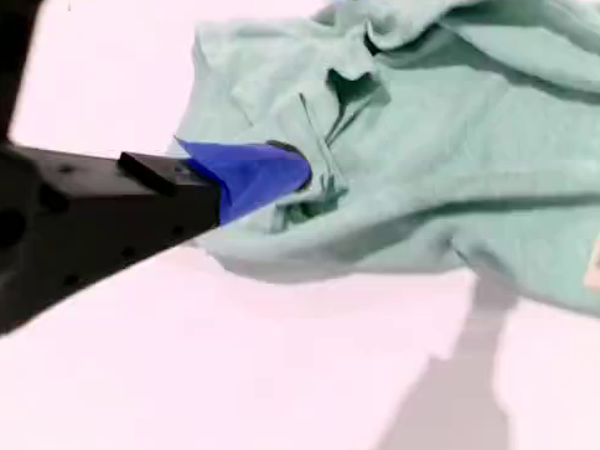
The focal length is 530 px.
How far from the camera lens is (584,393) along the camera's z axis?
158mm

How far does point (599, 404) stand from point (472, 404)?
40mm

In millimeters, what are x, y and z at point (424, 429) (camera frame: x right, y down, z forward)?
(44, 79, 192)

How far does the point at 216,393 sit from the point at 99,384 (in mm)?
91

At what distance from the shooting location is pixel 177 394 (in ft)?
0.920

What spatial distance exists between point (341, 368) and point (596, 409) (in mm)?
95

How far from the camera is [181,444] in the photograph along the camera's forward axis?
27.2 cm

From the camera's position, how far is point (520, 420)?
0.170 metres

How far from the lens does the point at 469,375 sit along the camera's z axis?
0.603 feet

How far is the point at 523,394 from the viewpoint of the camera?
17.0cm

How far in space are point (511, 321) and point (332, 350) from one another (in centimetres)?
7.7

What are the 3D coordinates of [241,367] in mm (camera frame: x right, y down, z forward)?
(-26, 71, 256)

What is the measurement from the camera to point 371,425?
8.13 inches

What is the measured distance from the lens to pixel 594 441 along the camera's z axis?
0.155 meters
